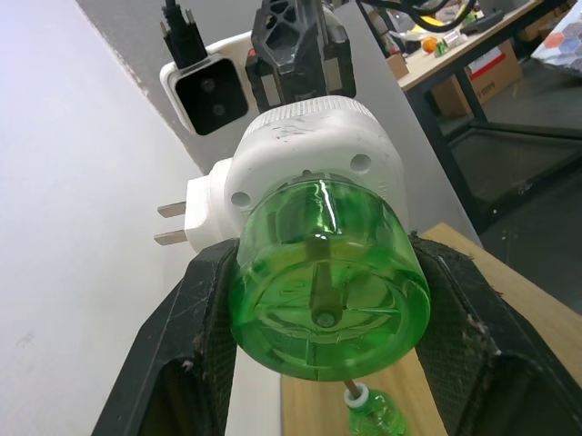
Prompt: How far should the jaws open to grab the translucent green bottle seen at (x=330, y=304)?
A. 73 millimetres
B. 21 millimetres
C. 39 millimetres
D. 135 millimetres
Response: C

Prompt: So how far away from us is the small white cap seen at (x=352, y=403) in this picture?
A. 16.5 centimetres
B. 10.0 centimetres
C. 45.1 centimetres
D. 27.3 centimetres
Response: D

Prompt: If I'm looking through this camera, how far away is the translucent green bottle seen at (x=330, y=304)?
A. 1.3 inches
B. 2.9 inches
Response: B

